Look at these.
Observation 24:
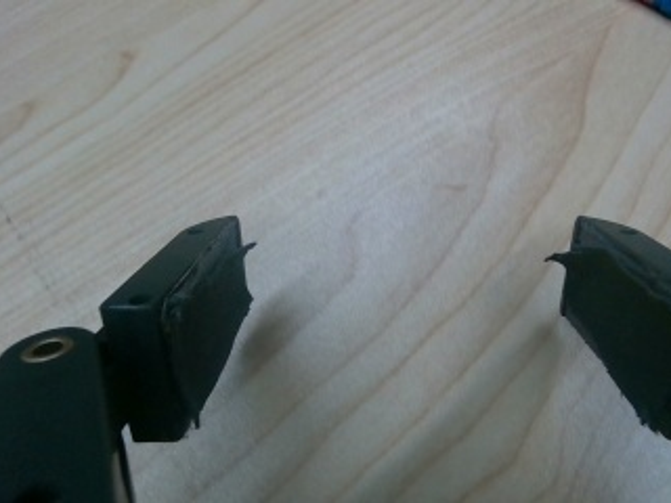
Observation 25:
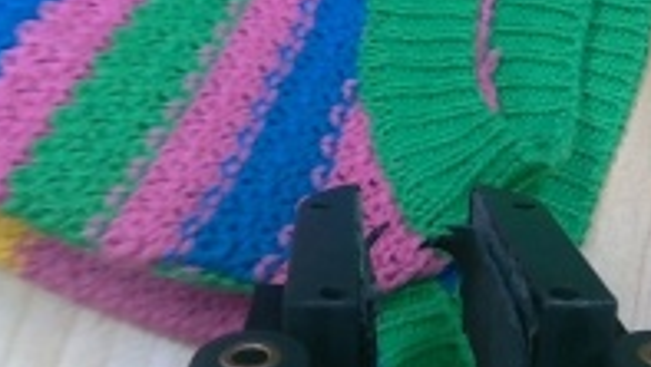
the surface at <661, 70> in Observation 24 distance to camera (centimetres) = 13.5
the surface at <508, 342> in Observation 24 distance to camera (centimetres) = 10.3
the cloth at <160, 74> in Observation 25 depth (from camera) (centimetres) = 14.3
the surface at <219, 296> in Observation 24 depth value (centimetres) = 8.6
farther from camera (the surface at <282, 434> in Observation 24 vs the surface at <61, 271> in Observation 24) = surface at <61, 271> in Observation 24
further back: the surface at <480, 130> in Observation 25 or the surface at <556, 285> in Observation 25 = surface at <480, 130> in Observation 25
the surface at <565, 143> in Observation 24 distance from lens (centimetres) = 12.6
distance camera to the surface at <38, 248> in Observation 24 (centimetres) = 12.4
